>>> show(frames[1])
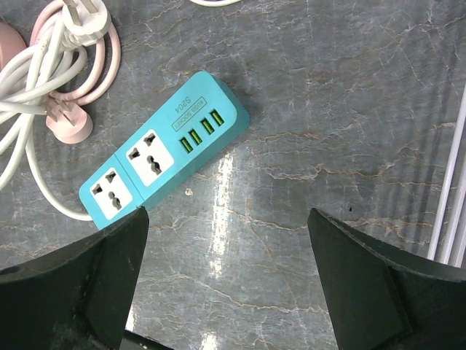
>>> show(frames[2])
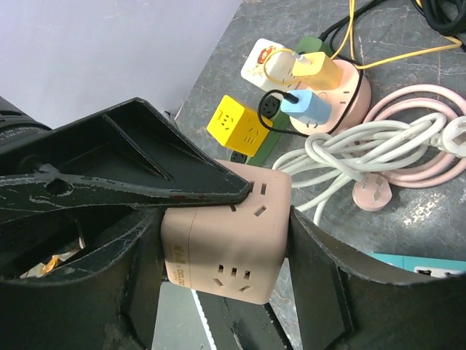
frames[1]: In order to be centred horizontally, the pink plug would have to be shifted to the right.
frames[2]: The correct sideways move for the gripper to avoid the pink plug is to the left.
